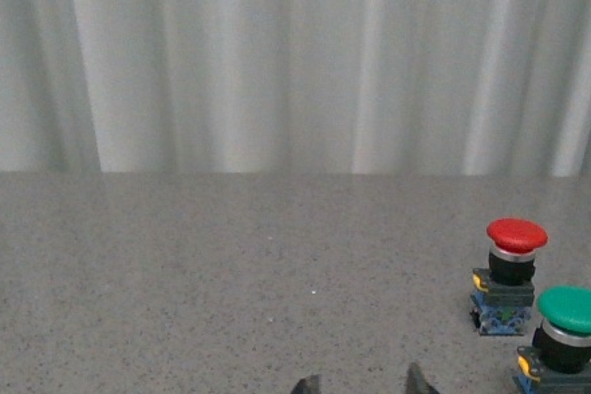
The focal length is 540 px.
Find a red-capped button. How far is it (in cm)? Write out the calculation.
Pixel: (513, 235)
Opposite edges: (489, 236), (547, 236)
Span in the image = 547 - 489 = 58 px
Physical span ~ 3.6 cm
Depth = focal length * physical span / span in the image = 540 * 3.6 / 58 = 33.5 cm
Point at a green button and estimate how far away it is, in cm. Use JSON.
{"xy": [579, 311], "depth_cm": 26.9}
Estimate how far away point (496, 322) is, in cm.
37.2
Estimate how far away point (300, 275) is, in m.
0.451
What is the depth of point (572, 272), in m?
0.460
